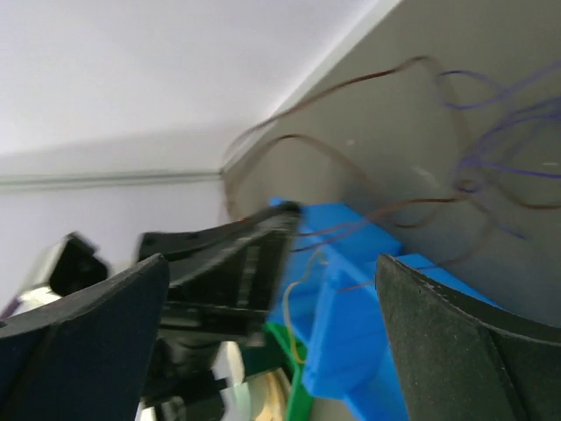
The point at (252, 78) and the point at (187, 16): distance in millimeters? Tell me briefly.
About 170 millimeters apart.
what depth is the point at (194, 111) at
[millimeters] Answer in a sentence.
That's 653 millimeters.
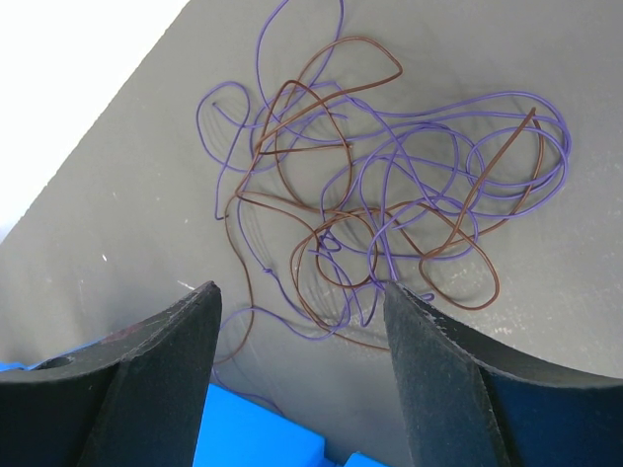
The point at (267, 154) and the point at (607, 147): distance in millimeters? Tell me briefly.
About 209 millimeters apart.
what depth is the point at (378, 31) at
[millimeters] Answer in a sentence.
That's 237 millimeters.
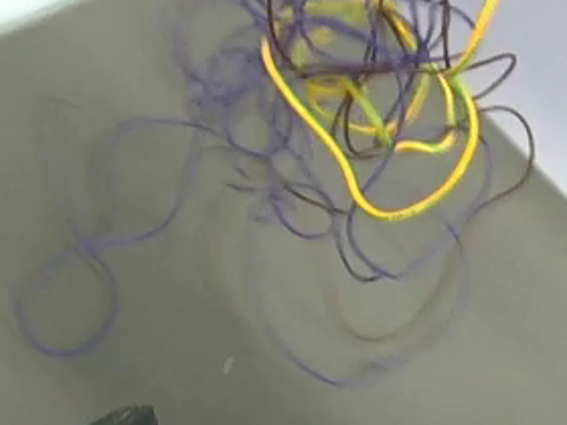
The point at (501, 280) and the point at (217, 249): distance in millimeters? Tell me briefly.
About 205 millimeters apart.
what depth is the point at (183, 328) at
[millimeters] Answer in a sentence.
That's 432 millimeters.
